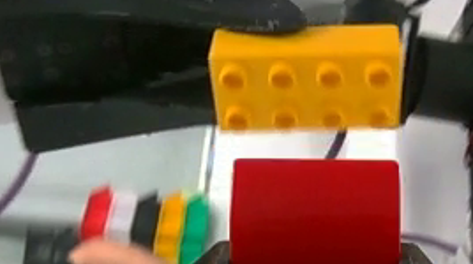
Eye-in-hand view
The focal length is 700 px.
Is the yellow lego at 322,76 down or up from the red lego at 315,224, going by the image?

up

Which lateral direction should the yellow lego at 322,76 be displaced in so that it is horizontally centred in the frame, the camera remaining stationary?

left

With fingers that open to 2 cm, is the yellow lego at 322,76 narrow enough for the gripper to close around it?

Nope

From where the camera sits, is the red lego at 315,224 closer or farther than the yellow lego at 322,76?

closer

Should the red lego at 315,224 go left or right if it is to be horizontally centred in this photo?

left

